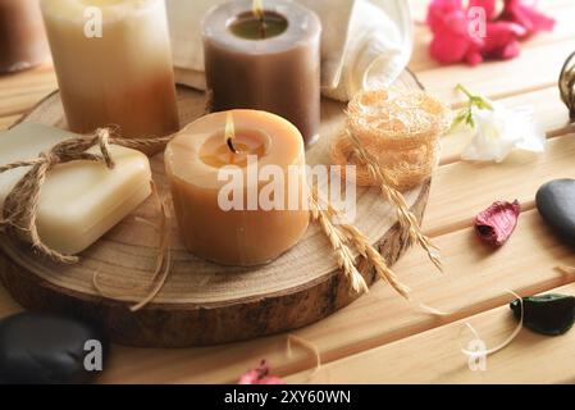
The camera is separated from the white flower seen at (x=500, y=130) by 676 millimetres.
The Euclidean distance from the loofah slice seen at (x=397, y=118) to the brown candle seen at (x=245, y=190) measures 112 millimetres.
Looking through the camera, the dried wheat stalk seen at (x=397, y=201) is about 600 millimetres away.
The 3D distance between the dried wheat stalk seen at (x=397, y=201) and the white flower seen at (x=500, y=130) comes to 106 millimetres.
From where the picture was taken, the loofah slice seen at (x=397, y=118) is about 628 millimetres away.
The photo places the brown candle seen at (x=245, y=190) at a depth of 554 millimetres.
